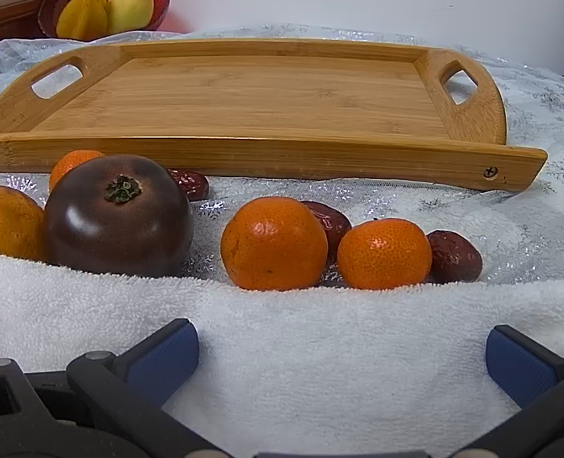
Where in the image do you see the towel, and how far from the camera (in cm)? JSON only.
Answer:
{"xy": [349, 338], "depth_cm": 14.9}

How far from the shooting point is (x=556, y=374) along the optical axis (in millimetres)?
85

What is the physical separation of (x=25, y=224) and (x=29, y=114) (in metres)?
0.181

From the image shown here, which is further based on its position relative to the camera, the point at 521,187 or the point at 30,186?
the point at 30,186

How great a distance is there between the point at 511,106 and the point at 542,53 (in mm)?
466

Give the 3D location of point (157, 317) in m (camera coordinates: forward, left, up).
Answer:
(0.153, 0.044, -0.030)

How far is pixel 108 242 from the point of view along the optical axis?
16.5 cm

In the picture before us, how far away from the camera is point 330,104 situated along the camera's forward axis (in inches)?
12.64

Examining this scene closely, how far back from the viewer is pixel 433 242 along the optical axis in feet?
0.605

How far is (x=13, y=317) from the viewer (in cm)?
12.9

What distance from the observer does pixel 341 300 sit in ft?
0.532

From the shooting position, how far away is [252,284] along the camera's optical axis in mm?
174

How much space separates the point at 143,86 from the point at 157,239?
25.1 cm

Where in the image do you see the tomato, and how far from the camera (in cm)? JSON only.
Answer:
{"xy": [118, 216], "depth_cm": 16.9}

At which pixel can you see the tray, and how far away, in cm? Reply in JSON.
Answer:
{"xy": [250, 110], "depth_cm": 31.5}

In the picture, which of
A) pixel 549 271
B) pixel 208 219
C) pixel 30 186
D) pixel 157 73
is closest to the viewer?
pixel 549 271

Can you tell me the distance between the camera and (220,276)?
191mm

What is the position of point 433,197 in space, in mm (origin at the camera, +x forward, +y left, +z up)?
(227, -78, 16)

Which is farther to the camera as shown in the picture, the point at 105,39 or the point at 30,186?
the point at 105,39

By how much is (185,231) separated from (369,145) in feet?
0.334
